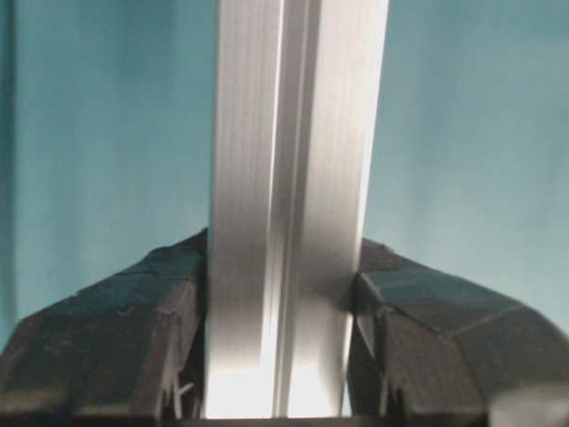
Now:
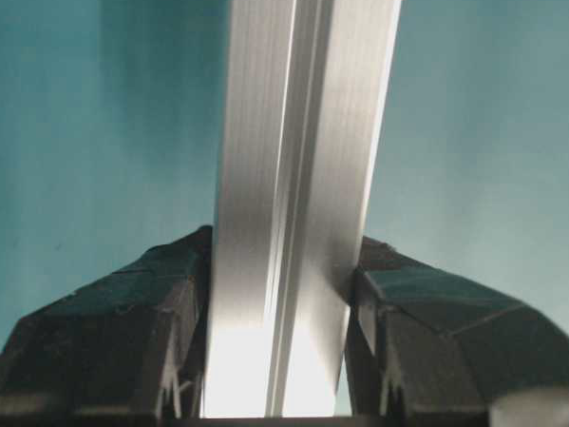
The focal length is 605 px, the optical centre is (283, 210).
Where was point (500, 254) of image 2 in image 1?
[450, 223]
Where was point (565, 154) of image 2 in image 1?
[490, 147]
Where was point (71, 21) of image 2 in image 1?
[144, 59]
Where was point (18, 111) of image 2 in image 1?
[104, 122]
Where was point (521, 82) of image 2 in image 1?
[455, 96]
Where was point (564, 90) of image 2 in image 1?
[485, 101]
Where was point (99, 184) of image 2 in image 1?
[159, 173]
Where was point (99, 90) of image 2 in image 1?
[161, 106]
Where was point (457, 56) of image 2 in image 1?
[408, 79]
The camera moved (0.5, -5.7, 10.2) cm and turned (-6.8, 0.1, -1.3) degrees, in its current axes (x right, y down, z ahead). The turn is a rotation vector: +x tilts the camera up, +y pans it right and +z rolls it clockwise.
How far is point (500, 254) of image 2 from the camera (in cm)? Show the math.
In image 1: (450, 223)
Lens distortion: small
With the camera's turn undone = (450, 223) rotated by (6.8, -0.1, 1.3) degrees = (450, 155)
Shift in y = 155 - 254 = -99 px
Pixels from centre = 155 - 210 = -55 px
Depth = (focal length × move down - pixels from centre × move ahead) / shift = (605 × (-5.7) - (-55) × 10.2) / (-99) = (-3448.5 - (-561)) / (-99) = -2887.5 / (-99) = 29.2 cm
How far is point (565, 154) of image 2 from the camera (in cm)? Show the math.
In image 1: (490, 147)
Lens distortion: small
With the camera's turn undone = (490, 147) rotated by (6.8, -0.1, 1.3) degrees = (495, 78)
Shift in y = 78 - 154 = -76 px
Pixels from centre = 78 - 210 = -132 px
Depth = (focal length × move down - pixels from centre × move ahead) / shift = (605 × (-5.7) - (-132) × 10.2) / (-76) = (-3448.5 - (-1346.4)) / (-76) = -2102.1 / (-76) = 27.7 cm
